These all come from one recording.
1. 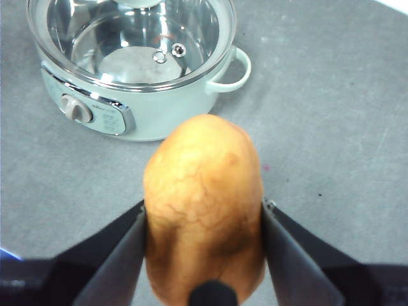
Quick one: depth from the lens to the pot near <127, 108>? Its depth is about 32.2 centimeters.
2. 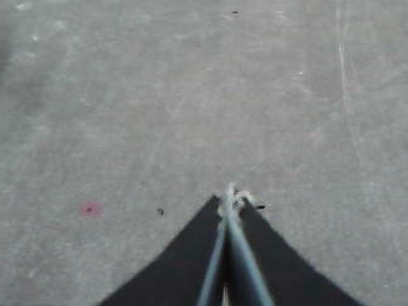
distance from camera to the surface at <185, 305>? 8.3 centimeters from the camera.
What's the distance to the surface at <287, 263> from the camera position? It's about 9.6 centimeters away.
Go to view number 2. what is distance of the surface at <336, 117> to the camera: Depth: 35.9 centimeters.
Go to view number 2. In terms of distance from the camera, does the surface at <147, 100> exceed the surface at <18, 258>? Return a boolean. true
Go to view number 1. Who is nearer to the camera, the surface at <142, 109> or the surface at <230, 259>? The surface at <230, 259> is closest.
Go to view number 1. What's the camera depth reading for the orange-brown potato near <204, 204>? The camera is 10.1 centimeters from the orange-brown potato near <204, 204>.
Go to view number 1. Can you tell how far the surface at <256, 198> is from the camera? Approximately 11.5 centimeters.
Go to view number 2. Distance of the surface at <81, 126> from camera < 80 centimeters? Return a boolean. true
